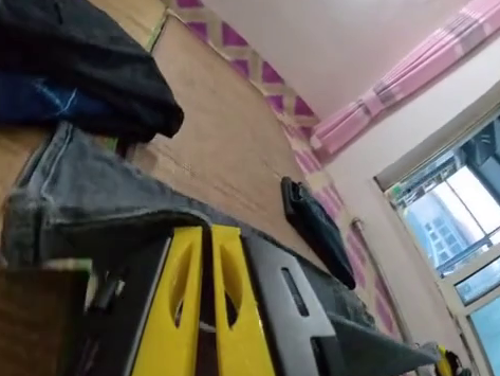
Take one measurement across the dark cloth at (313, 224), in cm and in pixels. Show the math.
True size ≈ 35.3 cm
Endpoints: (281, 185), (352, 270)
Apparent size = √((352 - 281)² + (270 - 185)²) = 111 px
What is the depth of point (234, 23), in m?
1.71
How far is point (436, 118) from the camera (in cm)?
159.1
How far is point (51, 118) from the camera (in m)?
0.33
